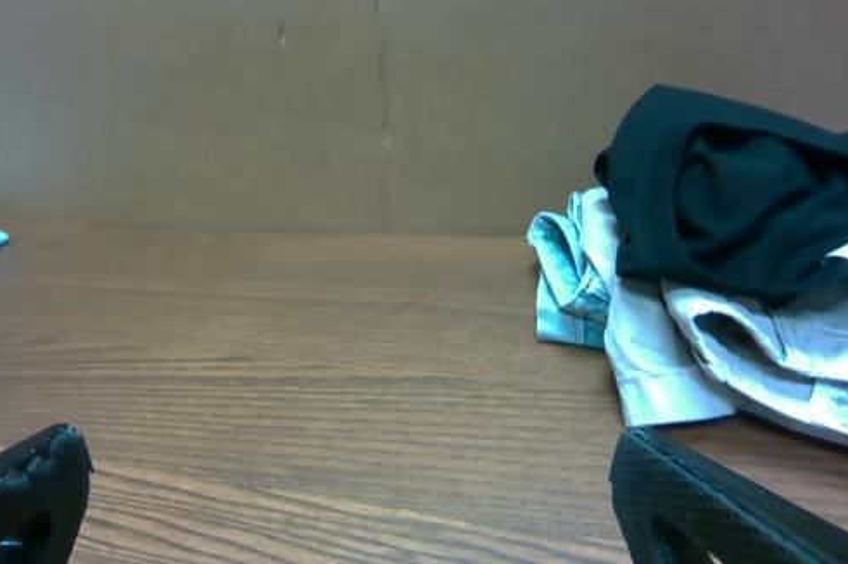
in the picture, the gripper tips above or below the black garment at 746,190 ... Below
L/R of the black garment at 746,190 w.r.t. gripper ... Right
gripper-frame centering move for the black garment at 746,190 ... Right 235 mm / down 33 mm
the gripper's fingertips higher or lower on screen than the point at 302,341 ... Lower
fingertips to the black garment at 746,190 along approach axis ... 246 mm
